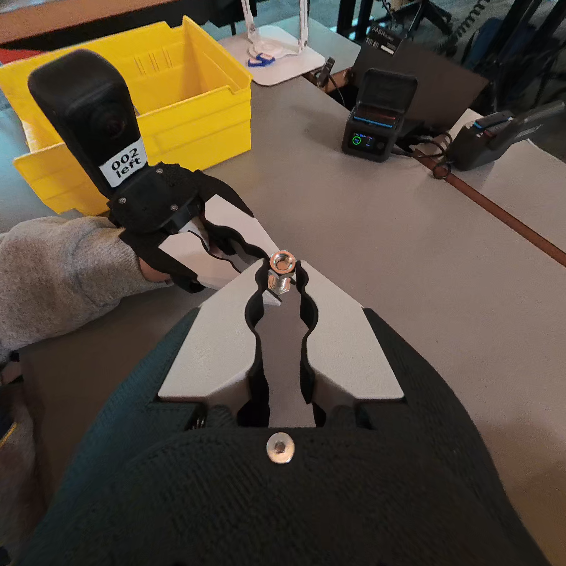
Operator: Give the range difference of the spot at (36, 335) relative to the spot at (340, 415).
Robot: 18.9 cm
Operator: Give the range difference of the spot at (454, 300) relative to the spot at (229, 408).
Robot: 20.6 cm
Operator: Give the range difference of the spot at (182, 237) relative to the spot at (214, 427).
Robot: 12.9 cm
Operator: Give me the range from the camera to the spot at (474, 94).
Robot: 37.5 cm
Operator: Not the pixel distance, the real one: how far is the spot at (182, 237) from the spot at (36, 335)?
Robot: 20.9 cm
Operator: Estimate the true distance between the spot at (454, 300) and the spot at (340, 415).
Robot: 28.5 cm
